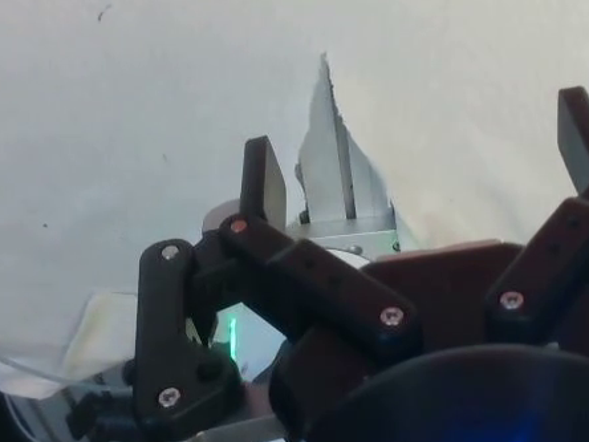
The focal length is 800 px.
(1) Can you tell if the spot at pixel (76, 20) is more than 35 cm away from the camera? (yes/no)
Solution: Yes.
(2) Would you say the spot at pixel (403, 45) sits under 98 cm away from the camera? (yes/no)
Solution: Yes.
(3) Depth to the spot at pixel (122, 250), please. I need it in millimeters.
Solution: Around 720 mm.
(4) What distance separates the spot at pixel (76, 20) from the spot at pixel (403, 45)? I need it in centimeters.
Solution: I get 23.1 cm.
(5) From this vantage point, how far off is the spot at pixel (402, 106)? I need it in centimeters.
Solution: It's about 61.7 cm away.
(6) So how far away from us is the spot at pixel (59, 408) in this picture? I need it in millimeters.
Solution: Roughly 891 mm from the viewpoint.
